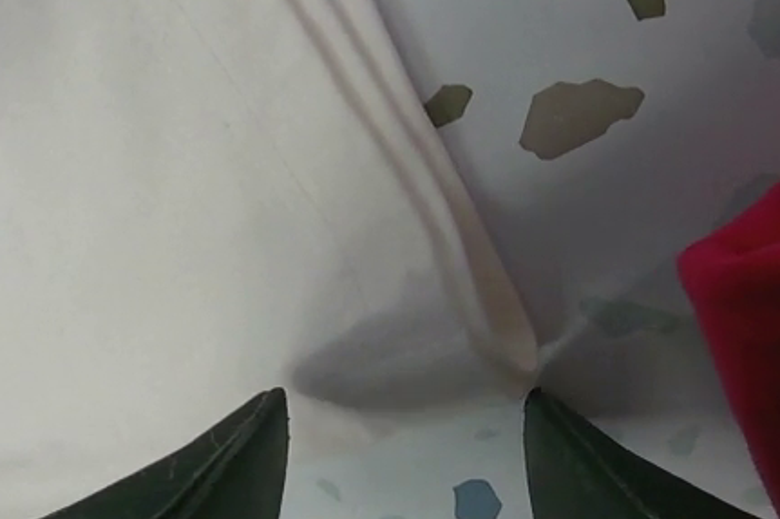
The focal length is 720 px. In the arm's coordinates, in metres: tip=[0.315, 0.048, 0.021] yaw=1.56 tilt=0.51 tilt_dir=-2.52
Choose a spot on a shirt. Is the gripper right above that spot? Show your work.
Shirt: at (89, 205)
Spot straight below the gripper: (419, 384)
Error right in the picture ≈ -0.077 m
Error up in the picture ≈ 0.035 m
Picture right, in the arm's axes = (cos(yaw), sin(yaw)) = (cos(1.56), sin(1.56)) = (0.011, 1.000)
Picture up, in the arm's axes = (-sin(yaw), cos(yaw)) = (-1.000, 0.011)
Move = error right · picture right + error up · picture up = -0.077 · (0.011, 1.000) + 0.035 · (-1.000, 0.011) = (-0.036, -0.077) m
Goal = tip + move = (0.315, 0.048) + (-0.036, -0.077) = (0.279, -0.029) m
Distance to move = √((-0.036)² + (-0.077)²) = 0.085 m
Lined up (within 0.02 m)? 0.085 ≥ 0.02, so no
